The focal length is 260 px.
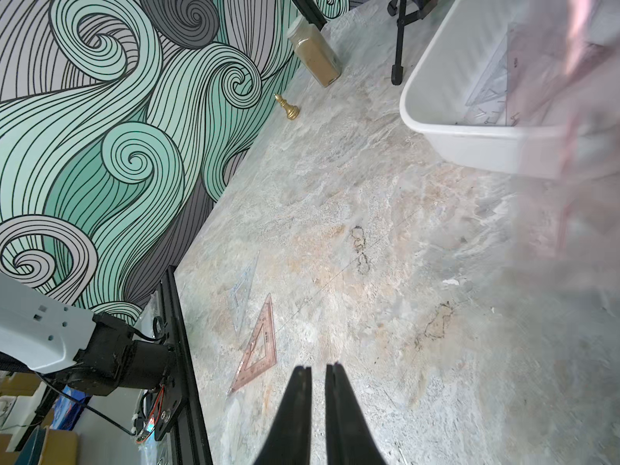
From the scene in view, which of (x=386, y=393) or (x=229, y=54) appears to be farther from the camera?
(x=229, y=54)

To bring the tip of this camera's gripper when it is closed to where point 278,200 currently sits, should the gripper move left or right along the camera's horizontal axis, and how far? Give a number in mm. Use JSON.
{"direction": "left", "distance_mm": 53}

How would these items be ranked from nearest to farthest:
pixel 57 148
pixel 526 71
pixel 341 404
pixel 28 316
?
pixel 341 404, pixel 526 71, pixel 28 316, pixel 57 148

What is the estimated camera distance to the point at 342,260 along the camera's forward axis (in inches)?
10.93

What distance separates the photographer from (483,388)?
0.529ft

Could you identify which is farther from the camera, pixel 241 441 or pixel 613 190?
pixel 241 441

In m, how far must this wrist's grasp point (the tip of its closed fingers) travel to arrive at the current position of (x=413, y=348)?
0.131

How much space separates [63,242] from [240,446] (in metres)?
0.594

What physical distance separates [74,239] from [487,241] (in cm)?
77.1

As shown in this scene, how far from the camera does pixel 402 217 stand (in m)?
0.248

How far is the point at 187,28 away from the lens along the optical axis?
578 mm

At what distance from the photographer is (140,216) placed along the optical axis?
25.17 inches

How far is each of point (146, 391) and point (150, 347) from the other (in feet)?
0.309

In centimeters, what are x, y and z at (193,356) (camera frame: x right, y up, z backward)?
(-18.6, -18.4, -42.0)

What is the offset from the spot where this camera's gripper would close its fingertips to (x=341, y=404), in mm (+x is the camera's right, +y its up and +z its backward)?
(7, 4, 22)

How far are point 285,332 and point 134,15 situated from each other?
659 millimetres

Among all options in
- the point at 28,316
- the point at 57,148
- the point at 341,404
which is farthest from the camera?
the point at 57,148

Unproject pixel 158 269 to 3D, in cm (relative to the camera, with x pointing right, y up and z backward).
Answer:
(-40.4, -9.2, -70.1)

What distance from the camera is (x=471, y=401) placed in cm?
16.3

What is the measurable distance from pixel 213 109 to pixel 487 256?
664 mm

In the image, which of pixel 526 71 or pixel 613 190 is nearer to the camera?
pixel 613 190

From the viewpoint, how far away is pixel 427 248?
220 millimetres

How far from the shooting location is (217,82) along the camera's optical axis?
0.637 metres

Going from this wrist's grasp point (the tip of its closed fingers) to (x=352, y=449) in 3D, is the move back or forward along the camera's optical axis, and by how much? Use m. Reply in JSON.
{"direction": "back", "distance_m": 0.034}

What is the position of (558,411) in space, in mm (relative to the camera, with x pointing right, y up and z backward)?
(131, -88, -137)

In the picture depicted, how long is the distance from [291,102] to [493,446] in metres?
0.598

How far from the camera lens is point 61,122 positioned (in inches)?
20.59
